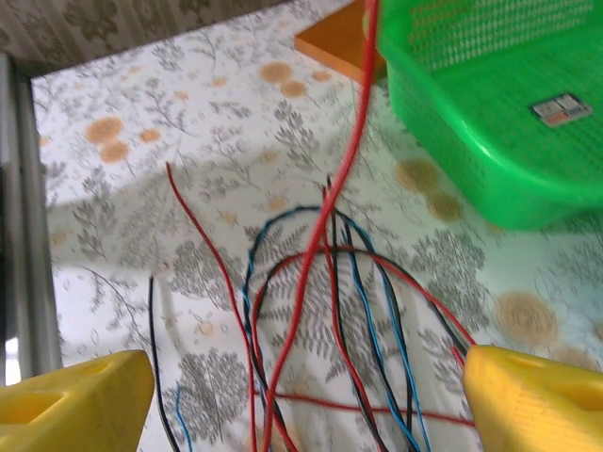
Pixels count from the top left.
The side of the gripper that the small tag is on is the right.
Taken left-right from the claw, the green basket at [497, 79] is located 21.2 cm right.
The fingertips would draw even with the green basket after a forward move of 35.6 cm.
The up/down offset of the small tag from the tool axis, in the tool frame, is 2.4 cm up.
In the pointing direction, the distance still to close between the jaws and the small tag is 30.9 cm.
